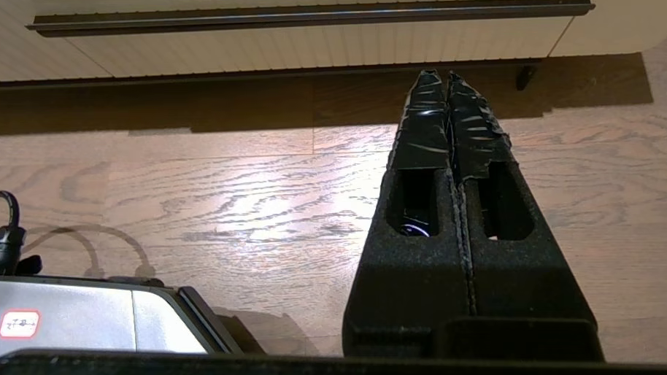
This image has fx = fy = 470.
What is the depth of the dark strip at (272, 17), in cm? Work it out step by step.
Actual size ≈ 59.1 cm
Opposite edges: (27, 27), (593, 4)
Size in pixels = √((593 - 27)² + (27 - 4)²) = 566 px
Distance from the camera = focal length · actual size / size in pixels = 470 · 59.1 / 566 = 49.1 cm
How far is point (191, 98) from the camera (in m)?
0.768
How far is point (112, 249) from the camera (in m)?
0.689
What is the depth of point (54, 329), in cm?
42.3
